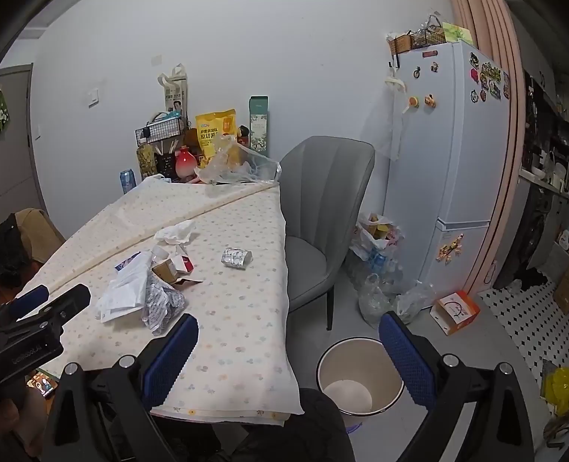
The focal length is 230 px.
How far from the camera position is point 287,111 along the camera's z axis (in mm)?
1096

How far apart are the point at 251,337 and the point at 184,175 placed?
34.31 inches

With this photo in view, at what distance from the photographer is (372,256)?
3.747ft

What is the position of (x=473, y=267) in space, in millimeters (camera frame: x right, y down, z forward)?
(1140, 197, 1019)

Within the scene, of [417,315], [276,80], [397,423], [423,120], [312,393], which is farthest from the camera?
[417,315]

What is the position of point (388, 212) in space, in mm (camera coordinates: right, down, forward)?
(651, -122, 1328)

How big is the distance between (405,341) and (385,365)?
632 millimetres

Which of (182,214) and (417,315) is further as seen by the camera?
(417,315)

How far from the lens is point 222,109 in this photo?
1.057 metres

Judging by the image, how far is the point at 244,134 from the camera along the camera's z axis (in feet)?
3.380

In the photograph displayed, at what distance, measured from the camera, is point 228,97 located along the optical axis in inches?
40.63

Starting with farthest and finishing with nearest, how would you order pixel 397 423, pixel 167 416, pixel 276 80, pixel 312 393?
pixel 276 80, pixel 397 423, pixel 312 393, pixel 167 416

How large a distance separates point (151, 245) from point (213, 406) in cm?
38.3

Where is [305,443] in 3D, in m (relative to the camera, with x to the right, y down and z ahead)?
(0.032, 0.330, 0.240)

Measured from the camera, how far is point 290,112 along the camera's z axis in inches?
43.36

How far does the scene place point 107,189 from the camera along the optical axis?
115.0 cm

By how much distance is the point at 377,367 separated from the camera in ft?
1.880

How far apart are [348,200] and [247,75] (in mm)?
862

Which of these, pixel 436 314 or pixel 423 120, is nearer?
pixel 423 120

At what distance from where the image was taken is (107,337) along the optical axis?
0.230m

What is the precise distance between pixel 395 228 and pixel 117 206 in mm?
1386

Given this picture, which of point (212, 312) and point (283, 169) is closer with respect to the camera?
point (212, 312)

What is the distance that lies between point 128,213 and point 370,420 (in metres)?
1.189
